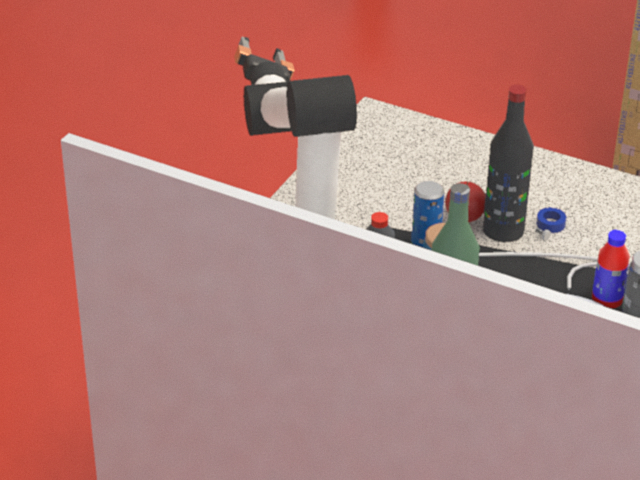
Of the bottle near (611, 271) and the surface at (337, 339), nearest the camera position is the surface at (337, 339).
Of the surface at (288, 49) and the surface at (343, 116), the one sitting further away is the surface at (288, 49).
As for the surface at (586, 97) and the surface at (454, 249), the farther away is the surface at (586, 97).
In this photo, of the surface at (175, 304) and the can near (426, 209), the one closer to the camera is the surface at (175, 304).
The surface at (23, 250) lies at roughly 4.0 m from the camera.
